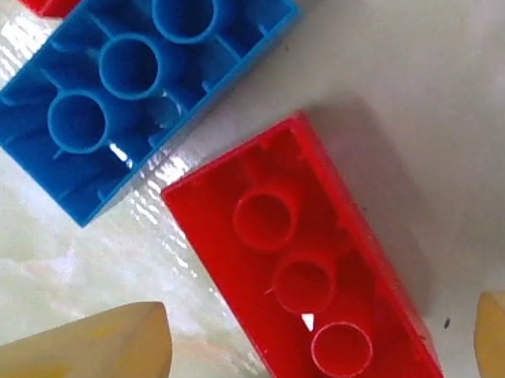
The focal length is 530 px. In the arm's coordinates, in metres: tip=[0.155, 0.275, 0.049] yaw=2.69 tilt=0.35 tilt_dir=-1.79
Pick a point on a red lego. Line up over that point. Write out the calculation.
Red lego: at (270, 218)
Where the gripper would land: (328, 279)
Offset right in the picture ≈ -0.013 m
Offset up in the picture ≈ 0.013 m
Picture right, in the arm's axes = (cos(yaw), sin(yaw)) = (cos(2.69), sin(2.69)) = (-0.900, 0.436)
Picture up, in the arm's axes = (-sin(yaw), cos(yaw)) = (-0.436, -0.900)
Move = offset right × picture right + offset up × picture up = -0.013 × (-0.900, 0.436) + 0.013 × (-0.436, -0.900) = (0.006, -0.017) m
Goal = tip + move = (0.155, 0.275) + (0.006, -0.017) = (0.161, 0.258) m
Distance to move = √(0.006² + (-0.017)²) = 0.018 m
Lined up to begin with (within 0.02 m)? 0.018 < 0.02, so yes
